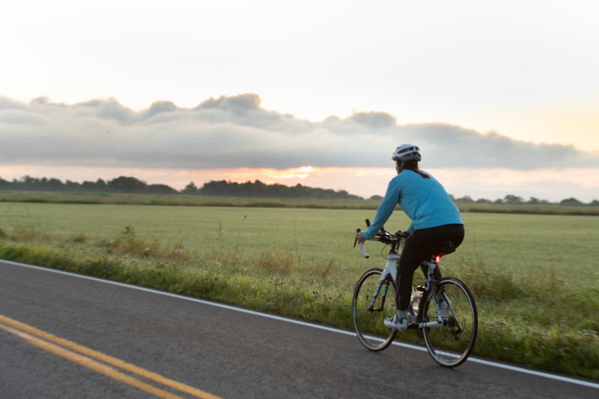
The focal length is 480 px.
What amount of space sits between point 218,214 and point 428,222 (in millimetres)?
61945

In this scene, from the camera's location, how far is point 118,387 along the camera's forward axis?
15.5 ft

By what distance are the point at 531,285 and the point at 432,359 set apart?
6.01m

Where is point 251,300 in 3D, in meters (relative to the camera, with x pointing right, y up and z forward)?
(-0.90, -1.92, 9.08)

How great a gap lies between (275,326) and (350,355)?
1.72 m

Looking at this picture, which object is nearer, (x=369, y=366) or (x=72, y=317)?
(x=369, y=366)

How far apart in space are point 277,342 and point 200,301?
3.37m

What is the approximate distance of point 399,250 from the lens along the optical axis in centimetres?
1005

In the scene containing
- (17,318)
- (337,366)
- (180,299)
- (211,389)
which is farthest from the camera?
(180,299)

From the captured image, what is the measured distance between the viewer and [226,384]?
482 cm

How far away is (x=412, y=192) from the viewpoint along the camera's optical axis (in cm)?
564

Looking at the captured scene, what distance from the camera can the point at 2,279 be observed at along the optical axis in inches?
445

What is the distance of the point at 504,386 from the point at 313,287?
19.6 ft

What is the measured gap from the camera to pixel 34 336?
21.0 ft

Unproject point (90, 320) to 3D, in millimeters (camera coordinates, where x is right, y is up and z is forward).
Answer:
(-3233, -1870, 7441)

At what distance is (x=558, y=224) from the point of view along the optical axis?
59.7 meters

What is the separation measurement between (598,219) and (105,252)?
80.3m

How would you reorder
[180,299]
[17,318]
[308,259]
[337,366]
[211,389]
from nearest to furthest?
[211,389] → [337,366] → [17,318] → [180,299] → [308,259]

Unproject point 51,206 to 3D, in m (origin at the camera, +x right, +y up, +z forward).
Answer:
(-40.63, -1.18, 78.69)

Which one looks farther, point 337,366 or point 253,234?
point 253,234

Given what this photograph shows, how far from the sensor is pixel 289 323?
7.62 meters

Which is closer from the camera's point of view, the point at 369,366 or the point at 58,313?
the point at 369,366

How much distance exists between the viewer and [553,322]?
311 inches
